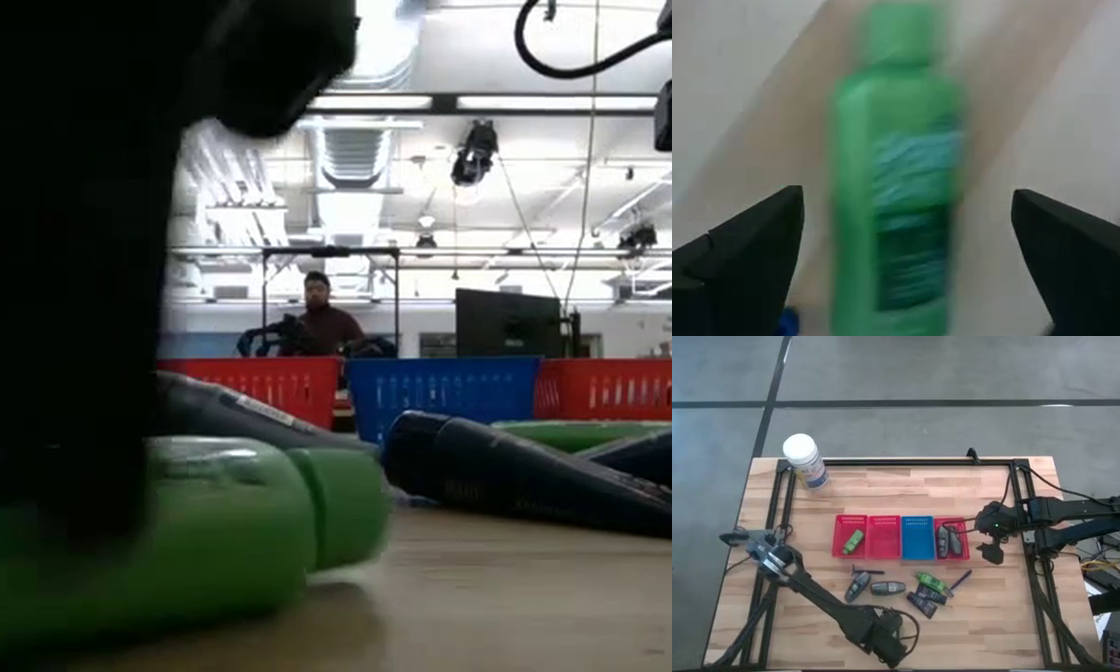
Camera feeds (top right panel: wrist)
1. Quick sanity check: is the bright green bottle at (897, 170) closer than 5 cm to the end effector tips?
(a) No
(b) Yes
b
